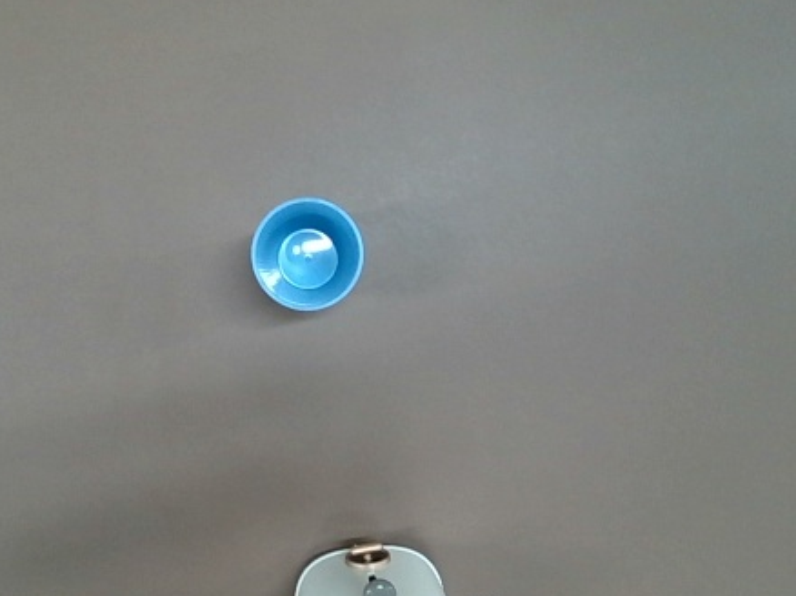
I'm curious how wide the bowl @ (306, 246) is. I need it in inches. A rough figure will do. Answer in a sentence. The breadth of the bowl @ (306, 246) is about 3 inches.
